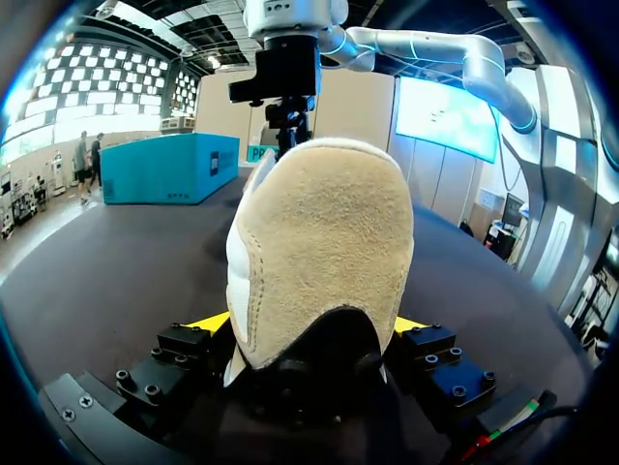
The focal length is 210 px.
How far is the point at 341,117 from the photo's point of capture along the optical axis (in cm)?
191.0

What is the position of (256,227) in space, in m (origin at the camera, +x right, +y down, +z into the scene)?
(-0.016, -0.003, 0.062)

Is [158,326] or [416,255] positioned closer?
[158,326]

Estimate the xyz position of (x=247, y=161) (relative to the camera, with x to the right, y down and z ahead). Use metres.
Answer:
(-0.549, -0.687, 1.706)

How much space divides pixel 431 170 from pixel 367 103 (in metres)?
1.11

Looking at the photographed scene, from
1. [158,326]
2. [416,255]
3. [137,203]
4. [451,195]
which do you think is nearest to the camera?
[158,326]

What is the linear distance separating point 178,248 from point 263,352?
0.20m

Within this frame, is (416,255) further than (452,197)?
No

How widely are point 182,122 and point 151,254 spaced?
4.42 m

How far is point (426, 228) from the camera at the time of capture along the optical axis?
39.6 centimetres

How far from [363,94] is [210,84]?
6.285 ft

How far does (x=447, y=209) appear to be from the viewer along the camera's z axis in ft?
7.33

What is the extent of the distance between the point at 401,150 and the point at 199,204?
86.00 inches

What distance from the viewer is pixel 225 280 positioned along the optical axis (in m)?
0.18

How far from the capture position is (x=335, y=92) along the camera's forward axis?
1.80 metres

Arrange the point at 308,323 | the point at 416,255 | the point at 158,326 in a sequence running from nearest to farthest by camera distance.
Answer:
the point at 308,323, the point at 158,326, the point at 416,255

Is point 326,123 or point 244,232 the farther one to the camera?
point 326,123

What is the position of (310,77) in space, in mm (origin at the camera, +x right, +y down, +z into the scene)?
(3, -175, 173)

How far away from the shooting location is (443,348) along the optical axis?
62 millimetres

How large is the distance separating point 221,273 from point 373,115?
2263 mm

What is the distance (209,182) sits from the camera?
407mm

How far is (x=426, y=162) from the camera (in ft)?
6.64

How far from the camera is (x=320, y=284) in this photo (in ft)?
0.20
